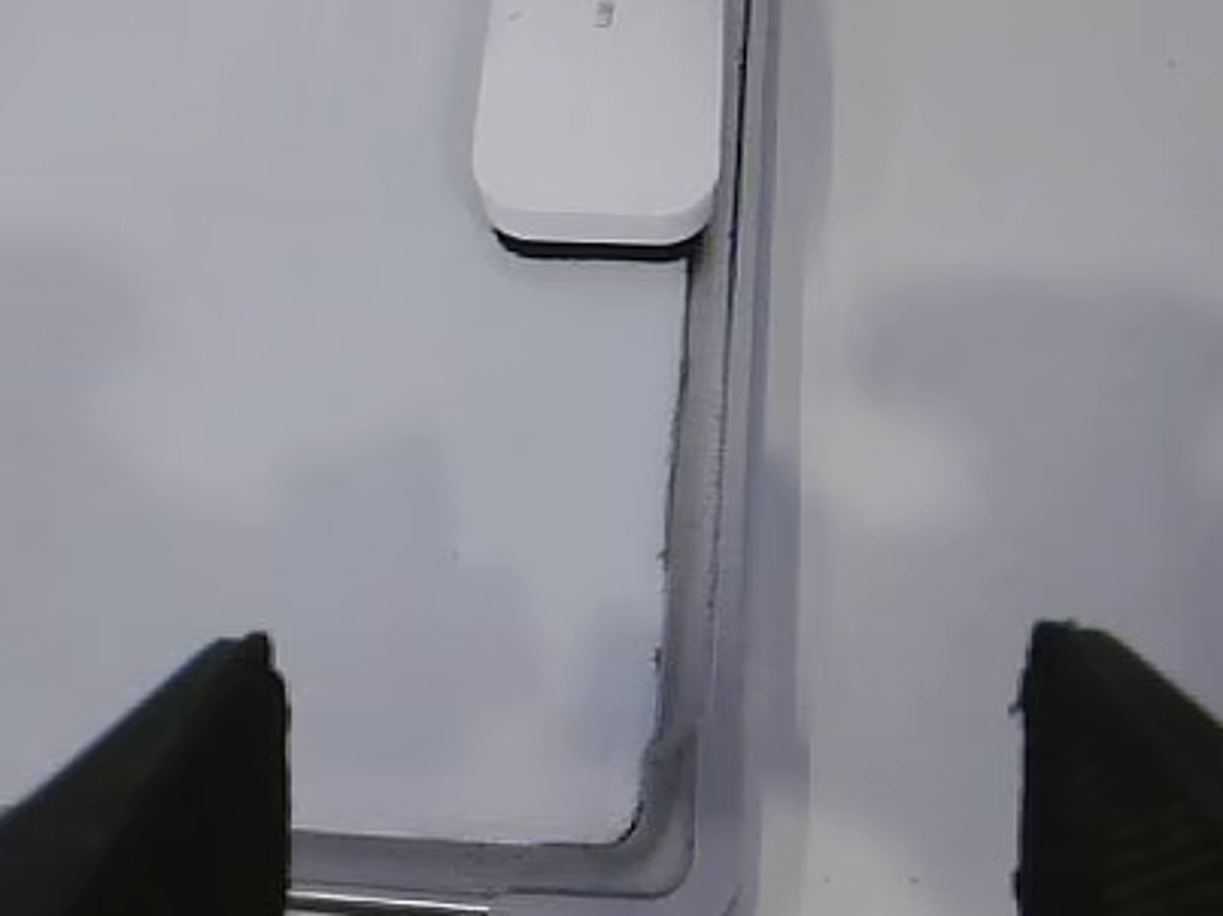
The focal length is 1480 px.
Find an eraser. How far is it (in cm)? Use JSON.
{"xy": [602, 56], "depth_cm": 38.0}
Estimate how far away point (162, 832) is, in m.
0.093
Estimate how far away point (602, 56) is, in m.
0.380
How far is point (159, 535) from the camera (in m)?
0.339
